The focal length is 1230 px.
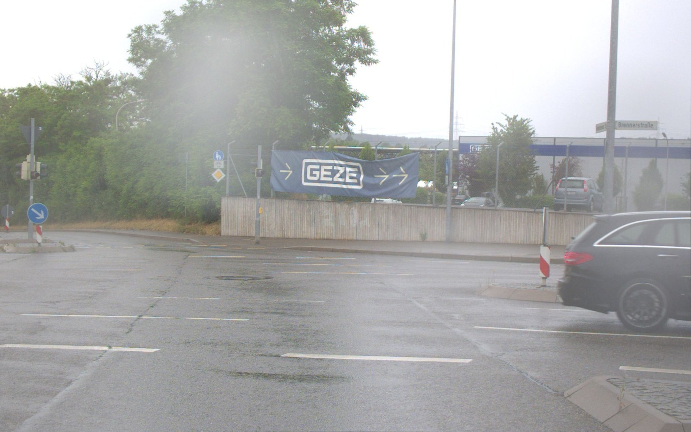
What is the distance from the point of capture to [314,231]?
44.1 m

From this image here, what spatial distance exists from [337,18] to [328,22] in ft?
5.99

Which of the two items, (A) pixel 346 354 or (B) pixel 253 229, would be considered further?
(B) pixel 253 229

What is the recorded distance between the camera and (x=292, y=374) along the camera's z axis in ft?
35.3

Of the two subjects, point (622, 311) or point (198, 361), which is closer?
point (198, 361)

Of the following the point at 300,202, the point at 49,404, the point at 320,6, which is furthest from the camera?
the point at 320,6

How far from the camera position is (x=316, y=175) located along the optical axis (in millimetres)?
44216

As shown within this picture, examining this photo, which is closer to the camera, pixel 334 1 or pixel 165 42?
pixel 334 1

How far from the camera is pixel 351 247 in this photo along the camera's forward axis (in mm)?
36251

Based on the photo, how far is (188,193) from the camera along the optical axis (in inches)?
2307

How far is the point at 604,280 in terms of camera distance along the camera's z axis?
1467 centimetres

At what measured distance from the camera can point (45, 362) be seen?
37.3 ft

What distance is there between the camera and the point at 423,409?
8.79 meters

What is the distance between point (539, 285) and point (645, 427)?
23.7 feet

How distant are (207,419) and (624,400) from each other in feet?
9.61

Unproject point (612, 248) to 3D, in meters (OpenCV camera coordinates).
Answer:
(3.24, 0.44, 14.80)

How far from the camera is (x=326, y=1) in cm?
4783

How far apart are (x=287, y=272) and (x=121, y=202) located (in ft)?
169

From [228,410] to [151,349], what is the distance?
3.81m

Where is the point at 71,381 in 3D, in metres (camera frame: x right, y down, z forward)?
(-2.26, 1.41, 10.28)

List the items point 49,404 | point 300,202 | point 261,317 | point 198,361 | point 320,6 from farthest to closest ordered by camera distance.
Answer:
point 320,6 > point 300,202 > point 261,317 > point 198,361 > point 49,404

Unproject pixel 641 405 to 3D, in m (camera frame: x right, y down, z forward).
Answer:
(2.01, 1.30, 8.30)

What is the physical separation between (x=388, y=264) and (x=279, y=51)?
1956 centimetres
